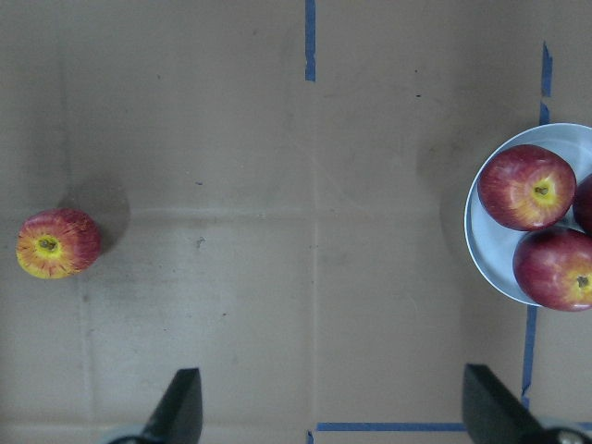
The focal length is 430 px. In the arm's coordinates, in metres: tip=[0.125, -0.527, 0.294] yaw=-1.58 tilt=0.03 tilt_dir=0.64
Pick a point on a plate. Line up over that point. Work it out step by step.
Plate: at (492, 242)
Where the gripper would land: (316, 258)
Error right in the picture: about 0.182 m
Error up in the picture: about 0.014 m
Picture right, in the arm's axes = (cos(yaw), sin(yaw)) = (cos(-1.58), sin(-1.58)) = (-0.009, -1.000)
Picture up, in the arm's axes = (-sin(yaw), cos(yaw)) = (1.000, -0.009)
Move = error right * picture right + error up * picture up = 0.182 * (-0.009, -1.000) + 0.014 * (1.000, -0.009) = (0.012, -0.182) m
Goal = tip + move = (0.125, -0.527) + (0.012, -0.182) = (0.137, -0.709) m
Length of the move = sqrt(0.012^2 + (-0.182)^2) = 0.182 m
Lined up before the move (within 0.02 m)? 0.182 >= 0.02, so no
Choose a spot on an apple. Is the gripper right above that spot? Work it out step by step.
Apple: at (527, 184)
Where the gripper would land: (316, 258)
Error right in the picture: about 0.183 m
Error up in the picture: about 0.073 m
Picture right, in the arm's axes = (cos(yaw), sin(yaw)) = (cos(-1.58), sin(-1.58)) = (-0.009, -1.000)
Picture up, in the arm's axes = (-sin(yaw), cos(yaw)) = (1.000, -0.009)
Move = error right * picture right + error up * picture up = 0.183 * (-0.009, -1.000) + 0.073 * (1.000, -0.009) = (0.071, -0.184) m
Goal = tip + move = (0.125, -0.527) + (0.071, -0.184) = (0.196, -0.711) m
Length of the move = sqrt(0.071^2 + (-0.184)^2) = 0.197 m
Lined up (within 0.02 m)? 0.197 >= 0.02, so no
